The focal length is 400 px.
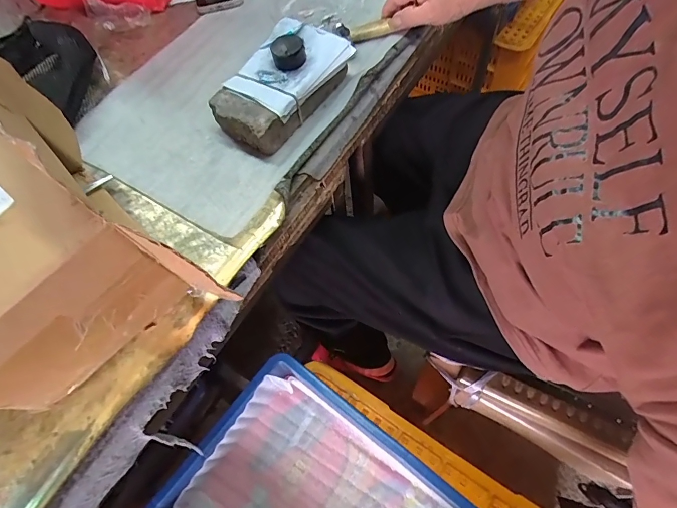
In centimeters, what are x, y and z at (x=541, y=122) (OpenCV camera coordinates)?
(14.2, -9.2, 27.8)

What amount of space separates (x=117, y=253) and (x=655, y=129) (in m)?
0.332

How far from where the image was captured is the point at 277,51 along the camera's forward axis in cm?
44.2

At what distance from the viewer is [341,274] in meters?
0.454

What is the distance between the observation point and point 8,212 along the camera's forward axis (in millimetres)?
264

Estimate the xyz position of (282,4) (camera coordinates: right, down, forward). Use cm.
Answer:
(-7.4, -32.7, 52.4)

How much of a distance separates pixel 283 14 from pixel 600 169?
46.0 centimetres

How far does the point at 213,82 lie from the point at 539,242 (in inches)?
17.46

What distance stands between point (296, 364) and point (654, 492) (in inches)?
15.72

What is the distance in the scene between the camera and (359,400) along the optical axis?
58.8 centimetres

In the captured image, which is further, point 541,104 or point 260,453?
point 260,453

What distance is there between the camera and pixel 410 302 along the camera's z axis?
422 millimetres

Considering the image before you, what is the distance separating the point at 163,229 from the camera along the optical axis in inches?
16.66

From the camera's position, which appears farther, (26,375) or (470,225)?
(470,225)

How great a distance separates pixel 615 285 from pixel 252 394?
1.466ft

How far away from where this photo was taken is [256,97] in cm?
44.1

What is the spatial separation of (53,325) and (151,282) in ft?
0.236

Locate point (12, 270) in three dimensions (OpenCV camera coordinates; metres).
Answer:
(-0.207, 0.010, 0.253)

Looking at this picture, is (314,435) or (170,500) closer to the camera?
(170,500)

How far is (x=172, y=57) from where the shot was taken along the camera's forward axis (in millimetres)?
546

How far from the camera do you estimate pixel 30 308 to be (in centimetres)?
25.5

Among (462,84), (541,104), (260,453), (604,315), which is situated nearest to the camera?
(604,315)

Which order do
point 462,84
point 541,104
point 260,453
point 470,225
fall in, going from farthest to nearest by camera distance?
1. point 462,84
2. point 260,453
3. point 470,225
4. point 541,104
